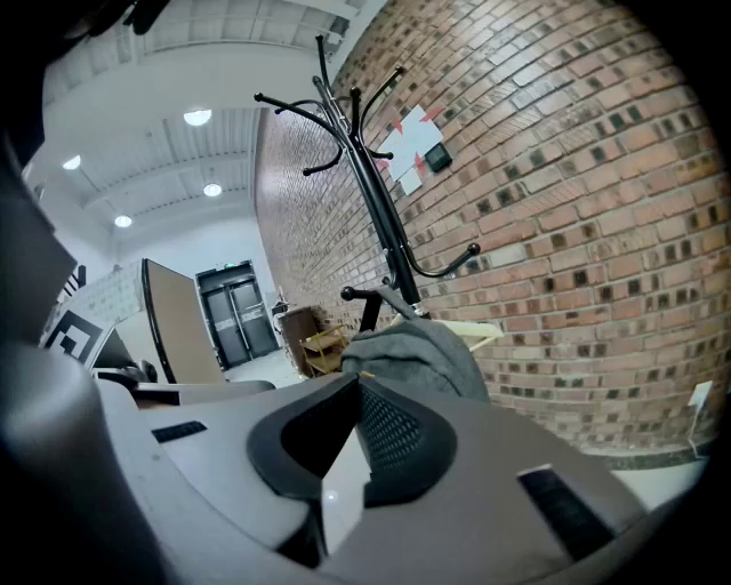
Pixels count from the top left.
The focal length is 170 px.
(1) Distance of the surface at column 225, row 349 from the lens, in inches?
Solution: 147.0 in.
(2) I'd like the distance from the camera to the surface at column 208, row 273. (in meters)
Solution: 3.641 m.
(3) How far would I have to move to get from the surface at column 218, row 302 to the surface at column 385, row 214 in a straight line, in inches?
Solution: 206.9 in.
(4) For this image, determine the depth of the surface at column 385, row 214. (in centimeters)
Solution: 30.3 cm.
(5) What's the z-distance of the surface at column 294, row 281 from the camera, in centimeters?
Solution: 264.1 cm.
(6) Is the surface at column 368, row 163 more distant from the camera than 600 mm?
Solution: No.
